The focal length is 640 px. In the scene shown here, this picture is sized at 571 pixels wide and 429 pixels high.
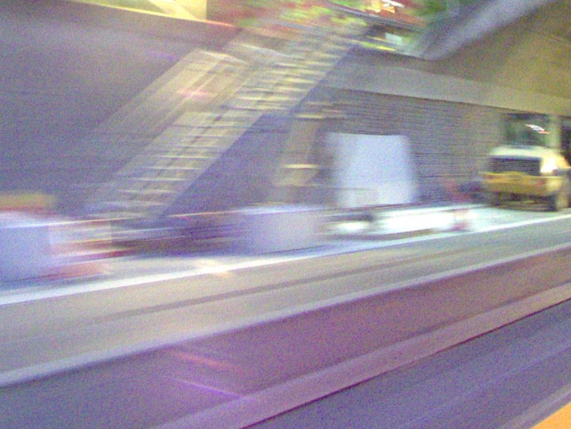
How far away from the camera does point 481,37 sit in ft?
65.8

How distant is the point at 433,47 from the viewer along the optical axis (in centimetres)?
1906

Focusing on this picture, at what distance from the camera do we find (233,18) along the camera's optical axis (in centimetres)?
1543

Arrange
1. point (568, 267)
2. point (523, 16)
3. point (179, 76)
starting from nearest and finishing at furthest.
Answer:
point (568, 267) → point (179, 76) → point (523, 16)

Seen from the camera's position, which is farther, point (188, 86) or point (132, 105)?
point (188, 86)

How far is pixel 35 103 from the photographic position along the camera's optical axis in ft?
33.5

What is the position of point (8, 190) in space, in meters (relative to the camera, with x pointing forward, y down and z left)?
(9.88, -0.35, 4.49)

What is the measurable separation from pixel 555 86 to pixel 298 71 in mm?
17134

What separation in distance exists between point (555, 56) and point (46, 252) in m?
22.0

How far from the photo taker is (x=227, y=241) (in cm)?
1067

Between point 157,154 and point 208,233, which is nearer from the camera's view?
point 208,233

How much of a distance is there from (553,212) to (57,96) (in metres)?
13.4

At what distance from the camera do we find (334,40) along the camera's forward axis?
13.3m

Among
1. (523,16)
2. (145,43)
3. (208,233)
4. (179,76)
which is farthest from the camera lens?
(523,16)

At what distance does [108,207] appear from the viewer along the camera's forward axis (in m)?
11.3

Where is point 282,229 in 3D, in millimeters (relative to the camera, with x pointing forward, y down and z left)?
(9959, 216, 66)

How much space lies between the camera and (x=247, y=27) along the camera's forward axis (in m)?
13.3

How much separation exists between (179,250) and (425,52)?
38.6 ft

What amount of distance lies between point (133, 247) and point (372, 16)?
6.51 m

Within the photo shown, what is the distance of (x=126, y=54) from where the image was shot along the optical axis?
11359 millimetres

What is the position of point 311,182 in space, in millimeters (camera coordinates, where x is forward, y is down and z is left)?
(16072, -759, -589)

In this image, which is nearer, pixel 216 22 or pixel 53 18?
pixel 53 18

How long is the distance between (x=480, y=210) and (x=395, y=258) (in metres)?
9.40
